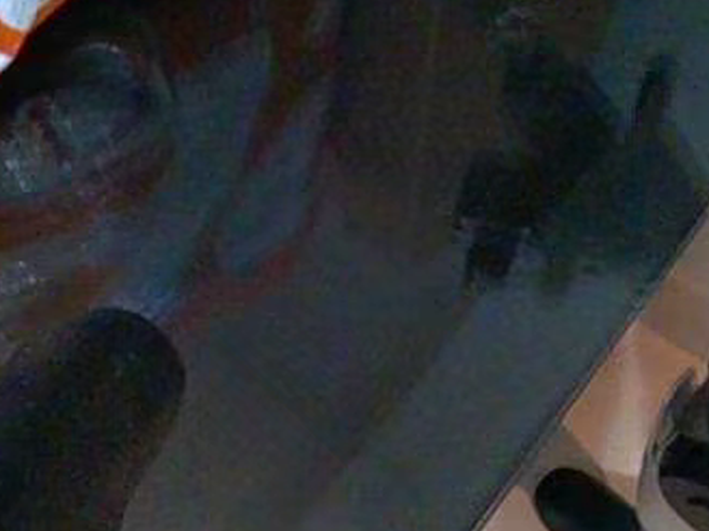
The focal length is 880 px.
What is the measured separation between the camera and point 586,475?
34.02 inches

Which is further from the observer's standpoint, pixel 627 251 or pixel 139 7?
pixel 139 7

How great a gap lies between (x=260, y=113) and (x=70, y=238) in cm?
7.0

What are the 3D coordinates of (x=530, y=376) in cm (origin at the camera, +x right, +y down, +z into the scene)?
(4.8, 3.1, 24.1)

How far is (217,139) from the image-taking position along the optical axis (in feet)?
0.899

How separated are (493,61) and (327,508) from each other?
14.9 centimetres

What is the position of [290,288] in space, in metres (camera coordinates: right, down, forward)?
(-0.018, 0.007, 0.253)

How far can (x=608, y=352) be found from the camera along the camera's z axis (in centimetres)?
24.4

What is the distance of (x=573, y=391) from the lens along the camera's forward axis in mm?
238

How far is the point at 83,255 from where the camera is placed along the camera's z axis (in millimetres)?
259

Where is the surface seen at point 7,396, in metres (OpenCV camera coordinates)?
(-0.031, 0.012, 0.078)

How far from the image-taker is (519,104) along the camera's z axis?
277 mm

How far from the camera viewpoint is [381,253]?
257 millimetres

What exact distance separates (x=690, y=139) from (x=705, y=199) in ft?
0.068

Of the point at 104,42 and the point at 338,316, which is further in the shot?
the point at 104,42

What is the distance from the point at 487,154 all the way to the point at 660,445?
0.304 m

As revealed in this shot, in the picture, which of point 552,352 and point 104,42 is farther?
point 104,42

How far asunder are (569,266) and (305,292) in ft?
0.250

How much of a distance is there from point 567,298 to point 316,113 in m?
0.096

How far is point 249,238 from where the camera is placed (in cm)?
26.0

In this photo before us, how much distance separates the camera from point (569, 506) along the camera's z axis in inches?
32.88
